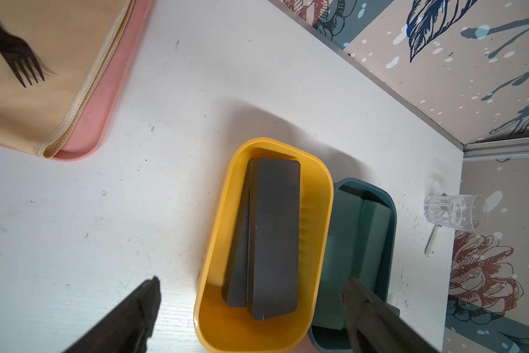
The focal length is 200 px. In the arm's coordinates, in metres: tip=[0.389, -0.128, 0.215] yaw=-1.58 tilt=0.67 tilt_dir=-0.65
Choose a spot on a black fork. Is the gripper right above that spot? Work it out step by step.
Black fork: at (16, 52)
Where the gripper would land: (188, 221)
Gap right in the picture ≈ -0.175 m
Gap up in the picture ≈ 0.174 m
Picture right, in the arm's axes = (cos(yaw), sin(yaw)) = (cos(-1.58), sin(-1.58)) = (-0.009, -1.000)
Picture up, in the arm's axes = (-sin(yaw), cos(yaw)) = (1.000, -0.009)
Move = gap right × picture right + gap up × picture up = -0.175 × (-0.009, -1.000) + 0.174 × (1.000, -0.009) = (0.176, 0.173) m
Goal = tip + move = (0.389, -0.128) + (0.176, 0.173) = (0.565, 0.045) m
Distance to move = √(0.176² + 0.173²) = 0.247 m
Lined up (within 0.02 m)? 0.247 ≥ 0.02, so no
